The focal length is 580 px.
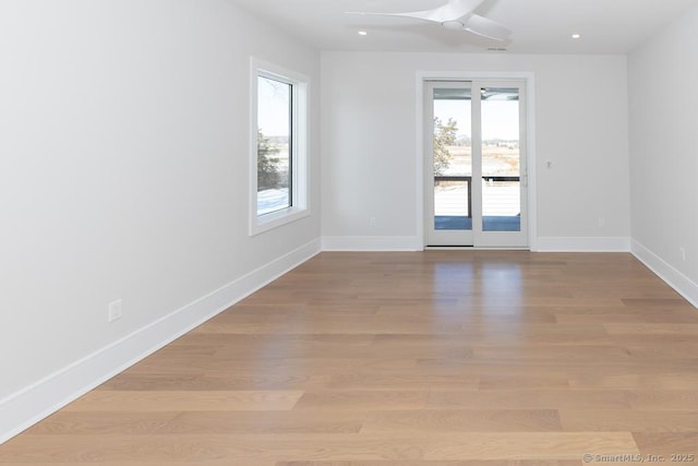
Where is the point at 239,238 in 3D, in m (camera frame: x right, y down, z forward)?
(-0.97, 0.05, 5.11)

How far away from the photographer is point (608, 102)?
754 centimetres

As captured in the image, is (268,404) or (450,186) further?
(450,186)

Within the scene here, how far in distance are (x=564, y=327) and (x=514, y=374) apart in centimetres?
111

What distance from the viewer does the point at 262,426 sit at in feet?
8.34

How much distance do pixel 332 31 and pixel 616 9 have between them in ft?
9.25

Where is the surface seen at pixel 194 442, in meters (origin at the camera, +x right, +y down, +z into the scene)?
(-0.63, 0.86, 2.38)

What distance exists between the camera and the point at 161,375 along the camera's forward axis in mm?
3211

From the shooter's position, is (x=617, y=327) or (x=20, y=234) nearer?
(x=20, y=234)

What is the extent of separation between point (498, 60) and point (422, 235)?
8.19 feet

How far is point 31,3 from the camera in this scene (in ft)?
8.49

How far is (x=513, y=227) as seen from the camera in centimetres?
795

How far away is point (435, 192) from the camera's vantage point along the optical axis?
26.3 feet

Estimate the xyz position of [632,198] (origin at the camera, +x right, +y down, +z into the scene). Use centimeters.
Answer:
(363, -45, 744)

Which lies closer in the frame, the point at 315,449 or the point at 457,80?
the point at 315,449

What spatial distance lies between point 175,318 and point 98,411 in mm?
1289

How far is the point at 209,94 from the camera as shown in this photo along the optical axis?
450 centimetres

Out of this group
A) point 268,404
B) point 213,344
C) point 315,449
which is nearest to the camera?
point 315,449

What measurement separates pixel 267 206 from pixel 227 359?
292 cm

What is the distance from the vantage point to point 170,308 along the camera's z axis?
3932 mm

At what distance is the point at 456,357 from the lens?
3461 mm

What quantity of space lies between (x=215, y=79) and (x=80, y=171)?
1913 millimetres

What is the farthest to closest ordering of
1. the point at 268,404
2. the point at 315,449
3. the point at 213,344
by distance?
the point at 213,344 → the point at 268,404 → the point at 315,449
